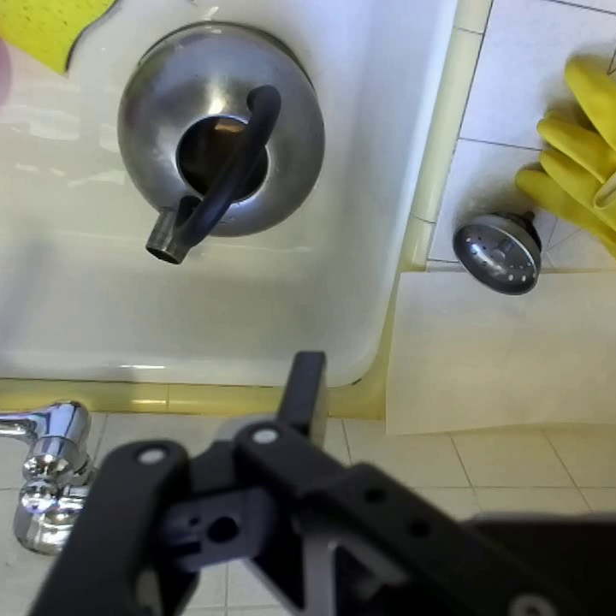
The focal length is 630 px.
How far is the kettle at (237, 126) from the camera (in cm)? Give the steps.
True span ~ 18.1 cm
Edge pixels: (123, 161), (317, 103)
Span in the image = sqrt((317 - 123)**2 + (161 - 103)**2) = 202 px
Depth = focal length * true span / span in the image = 630 * 18.1 / 202 = 56.5 cm
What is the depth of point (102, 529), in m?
0.090
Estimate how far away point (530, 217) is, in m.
0.543
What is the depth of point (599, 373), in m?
0.660
